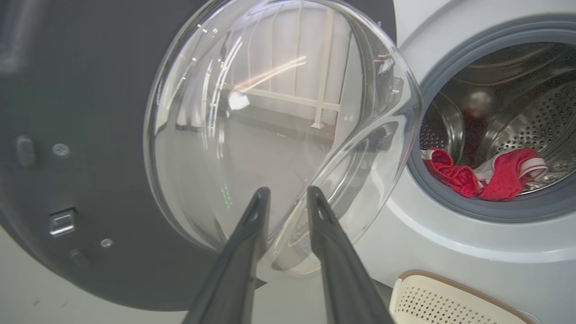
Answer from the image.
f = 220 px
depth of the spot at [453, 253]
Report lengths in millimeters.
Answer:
approx. 454 millimetres
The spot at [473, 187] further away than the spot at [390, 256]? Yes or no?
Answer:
no
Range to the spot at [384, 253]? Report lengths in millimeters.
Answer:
approx. 548 millimetres
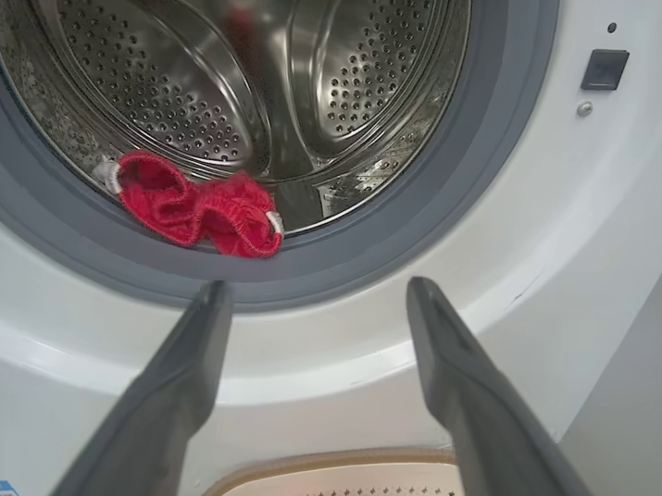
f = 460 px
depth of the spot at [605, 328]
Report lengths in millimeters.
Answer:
approx. 363 millimetres
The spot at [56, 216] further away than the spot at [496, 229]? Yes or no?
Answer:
no
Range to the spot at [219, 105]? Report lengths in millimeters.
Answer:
approx. 572 millimetres
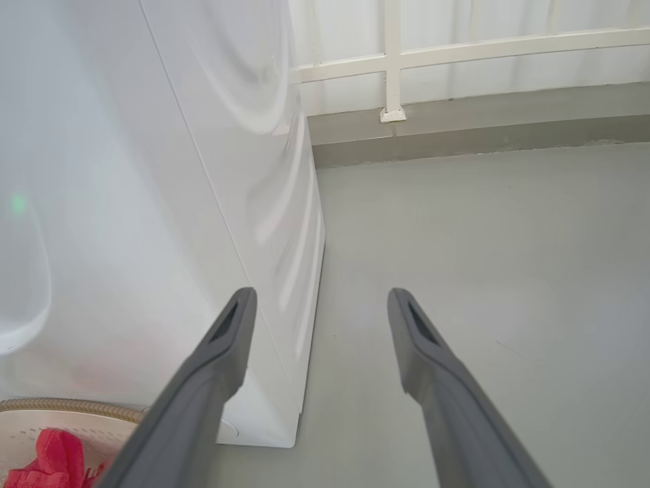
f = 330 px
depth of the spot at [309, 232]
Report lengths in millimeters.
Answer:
approx. 519 millimetres
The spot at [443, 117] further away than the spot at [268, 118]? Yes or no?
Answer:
yes
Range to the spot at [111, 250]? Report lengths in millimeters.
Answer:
approx. 187 millimetres
